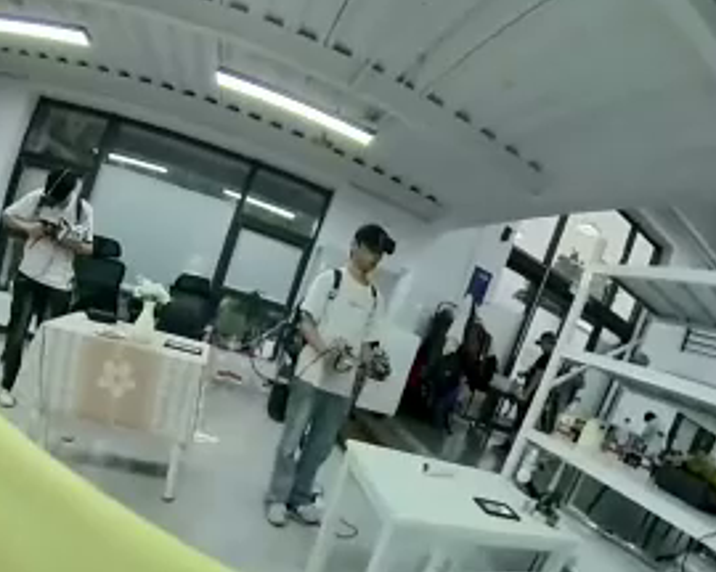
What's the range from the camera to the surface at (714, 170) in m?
1.78 metres.
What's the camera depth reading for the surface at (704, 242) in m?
5.38 metres.
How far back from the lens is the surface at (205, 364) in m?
1.89 metres.
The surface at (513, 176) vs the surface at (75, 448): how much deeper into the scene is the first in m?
1.08 metres.
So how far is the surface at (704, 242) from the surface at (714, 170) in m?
5.11 metres.
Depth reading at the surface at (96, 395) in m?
1.70 metres.
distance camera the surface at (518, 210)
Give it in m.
3.51 metres.
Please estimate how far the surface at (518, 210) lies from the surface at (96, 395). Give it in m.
3.39 metres.
